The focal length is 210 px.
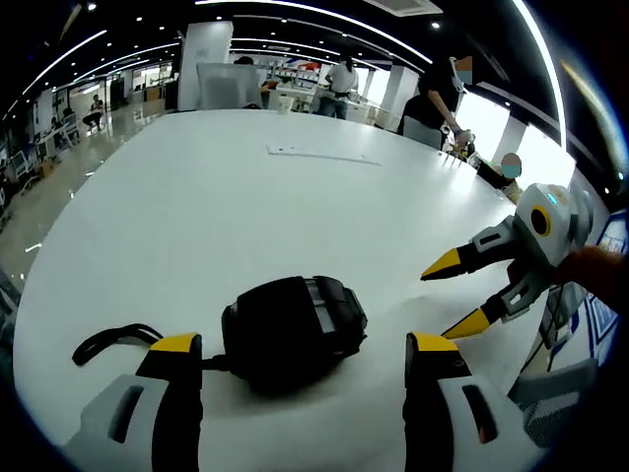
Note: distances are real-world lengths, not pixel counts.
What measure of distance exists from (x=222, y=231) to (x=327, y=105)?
2740mm

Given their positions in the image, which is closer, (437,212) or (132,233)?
(132,233)

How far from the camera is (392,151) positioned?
0.753 meters

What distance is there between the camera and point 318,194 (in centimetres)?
34.8

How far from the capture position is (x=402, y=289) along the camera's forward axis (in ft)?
0.757

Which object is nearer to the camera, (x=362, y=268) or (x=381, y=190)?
(x=362, y=268)

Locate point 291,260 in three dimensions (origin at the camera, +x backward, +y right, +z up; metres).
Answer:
(-0.230, -0.026, -0.027)

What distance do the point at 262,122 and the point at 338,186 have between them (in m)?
0.489

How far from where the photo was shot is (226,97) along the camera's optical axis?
87.3cm

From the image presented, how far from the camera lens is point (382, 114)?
4794 millimetres

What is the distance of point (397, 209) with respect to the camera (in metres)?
0.377

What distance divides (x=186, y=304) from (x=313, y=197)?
0.246m

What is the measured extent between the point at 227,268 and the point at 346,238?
0.511 ft

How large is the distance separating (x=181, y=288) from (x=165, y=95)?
5.673 meters

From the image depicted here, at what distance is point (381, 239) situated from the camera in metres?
0.292

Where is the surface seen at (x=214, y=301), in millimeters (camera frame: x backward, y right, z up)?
(-172, -93, -60)

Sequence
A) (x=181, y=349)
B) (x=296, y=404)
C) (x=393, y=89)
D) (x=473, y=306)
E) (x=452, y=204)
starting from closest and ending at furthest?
(x=181, y=349) → (x=296, y=404) → (x=473, y=306) → (x=452, y=204) → (x=393, y=89)

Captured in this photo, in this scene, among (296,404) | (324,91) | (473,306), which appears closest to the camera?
(296,404)

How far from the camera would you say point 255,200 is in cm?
29.9

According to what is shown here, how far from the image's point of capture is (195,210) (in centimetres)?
25.6

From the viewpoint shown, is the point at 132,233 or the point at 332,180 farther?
the point at 332,180

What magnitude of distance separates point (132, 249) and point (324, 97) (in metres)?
2.825

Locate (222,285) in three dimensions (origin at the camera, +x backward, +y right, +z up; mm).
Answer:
(-187, -90, -48)
